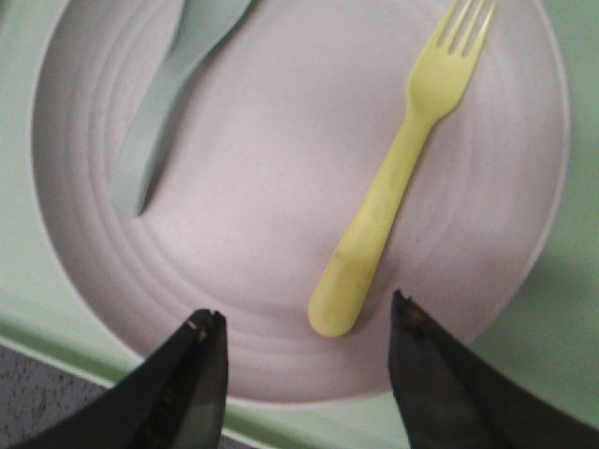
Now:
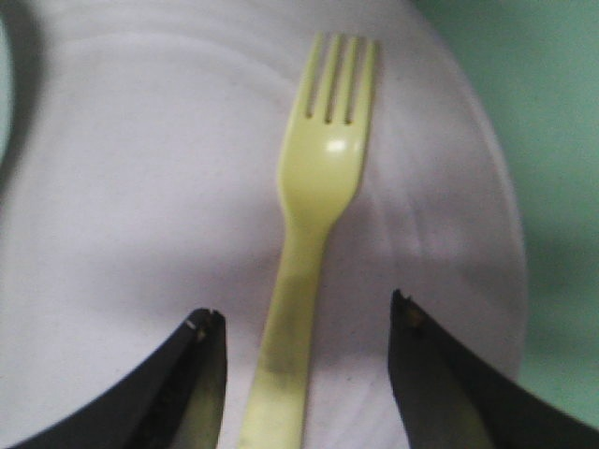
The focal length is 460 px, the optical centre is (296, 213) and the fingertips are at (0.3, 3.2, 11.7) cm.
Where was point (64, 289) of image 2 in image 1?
[241, 122]
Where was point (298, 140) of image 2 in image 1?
[426, 61]
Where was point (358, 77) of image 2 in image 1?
[478, 27]
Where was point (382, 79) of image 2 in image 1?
[494, 31]
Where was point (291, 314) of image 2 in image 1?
[395, 170]
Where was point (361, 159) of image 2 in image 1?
[466, 83]
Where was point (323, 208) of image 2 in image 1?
[432, 110]
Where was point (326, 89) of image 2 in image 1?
[454, 31]
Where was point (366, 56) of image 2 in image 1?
[487, 14]
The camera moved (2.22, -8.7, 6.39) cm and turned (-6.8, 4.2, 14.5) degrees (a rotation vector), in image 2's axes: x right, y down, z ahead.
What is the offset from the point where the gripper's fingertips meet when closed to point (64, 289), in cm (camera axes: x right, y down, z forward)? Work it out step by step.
Match in image 1: (241, 122)
Lens distortion: small
Corrected for the turn = (241, 122) rotated by (6.8, -4.2, -14.5) degrees = (175, 85)
Disparity in y = 85 - 289 = -204 px
Pixels from centre = 85 - 213 = -128 px
Depth = (focal length · move down - pixels from centre · move ahead) / disparity = (460 · (-8.7) - (-128) · 6.39) / (-204) = (-4002 - (-817.92)) / (-204) = -3184.08 / (-204) = 15.6 cm
Right of the camera = (x - centre x) · depth / focal length = (64 - 296) · 15.6 / 460 = -7.9 cm
Down from the camera = (y - centre y) · depth / focal length = (289 - 213) · 15.6 / 460 = 2.6 cm
Offset = (right, down, depth) - fingertips = (-7.9, 2.6, 15.6) - (0.3, 3.2, 11.7) = (-8.2, -0.6, 3.9) cm
Would the fingertips close on that exact spot? no
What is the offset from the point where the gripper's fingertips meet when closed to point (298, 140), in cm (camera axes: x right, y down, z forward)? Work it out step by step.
Match in image 1: (426, 61)
Lens distortion: small
Corrected for the turn = (426, 61) rotated by (6.8, -4.2, -14.5) degrees = (346, -24)
Disparity in y = -24 - 140 = -164 px
Pixels from centre = -24 - 213 = -237 px
Depth = (focal length · move down - pixels from centre · move ahead) / disparity = (460 · (-8.7) - (-237) · 6.39) / (-164) = (-4002 - (-1514.43)) / (-164) = -2487.57 / (-164) = 15.2 cm
Right of the camera = (x - centre x) · depth / focal length = (298 - 296) · 15.2 / 460 = 0.1 cm
Down from the camera = (y - centre y) · depth / focal length = (140 - 213) · 15.2 / 460 = -2.4 cm
Offset = (right, down, depth) - fingertips = (0.1, -2.4, 15.2) - (0.3, 3.2, 11.7) = (-0.2, -5.6, 3.5) cm
Would the fingertips close on that exact spot? no
